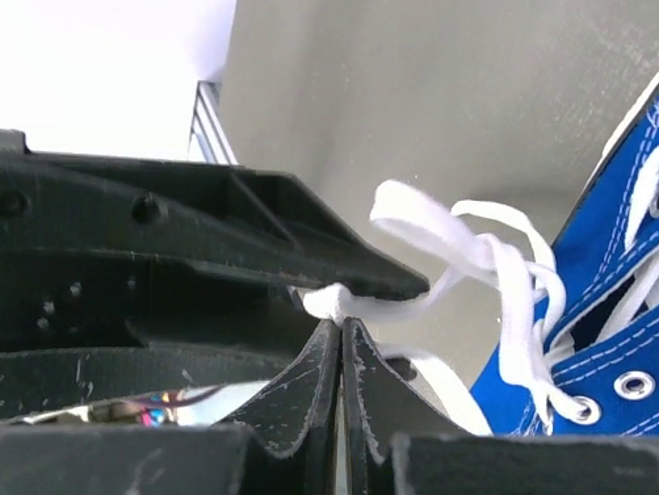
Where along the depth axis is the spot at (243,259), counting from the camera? The spot at (243,259) sits about 14.7 centimeters away.
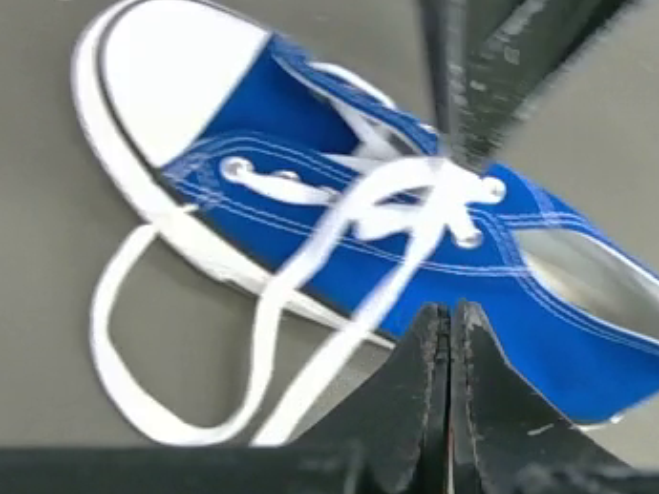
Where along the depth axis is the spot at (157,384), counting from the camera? The spot at (157,384) sits about 27.9 centimeters away.
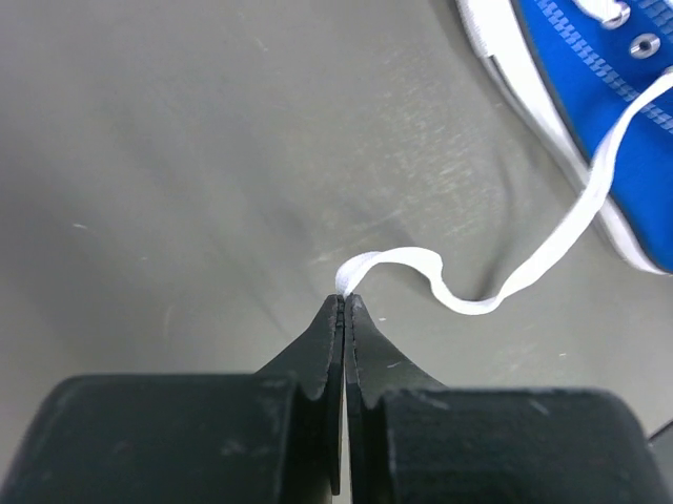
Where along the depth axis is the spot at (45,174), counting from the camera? The spot at (45,174) sits about 16.3 centimeters away.
